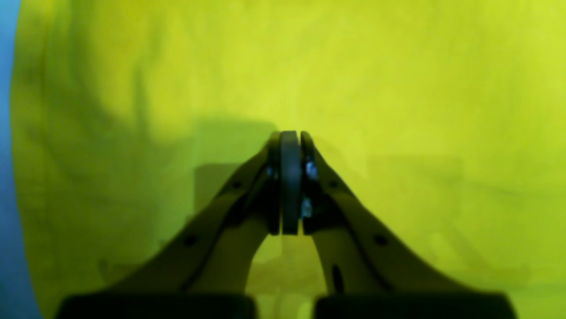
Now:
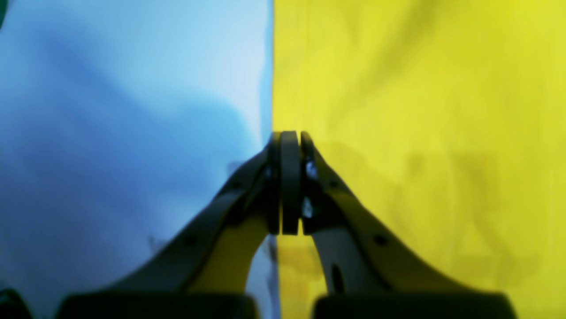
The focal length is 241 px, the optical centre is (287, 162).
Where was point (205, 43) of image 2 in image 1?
out of view
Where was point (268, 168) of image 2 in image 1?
on the gripper
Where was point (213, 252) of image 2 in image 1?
on the gripper
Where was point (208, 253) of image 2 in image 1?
on the gripper
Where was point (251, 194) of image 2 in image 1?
on the gripper
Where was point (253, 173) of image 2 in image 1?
on the gripper
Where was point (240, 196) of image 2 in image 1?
on the gripper
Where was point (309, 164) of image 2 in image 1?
on the gripper
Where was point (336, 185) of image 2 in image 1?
on the gripper
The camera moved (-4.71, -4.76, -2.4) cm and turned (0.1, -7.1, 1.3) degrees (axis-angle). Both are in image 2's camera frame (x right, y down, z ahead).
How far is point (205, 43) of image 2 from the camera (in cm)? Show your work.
Match in image 1: out of view, so can't triangulate
Estimated depth ≈ 16.2 cm
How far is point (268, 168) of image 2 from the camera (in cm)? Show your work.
Match in image 1: it moves with the camera, so can't triangulate
Estimated depth ≈ 9.6 cm
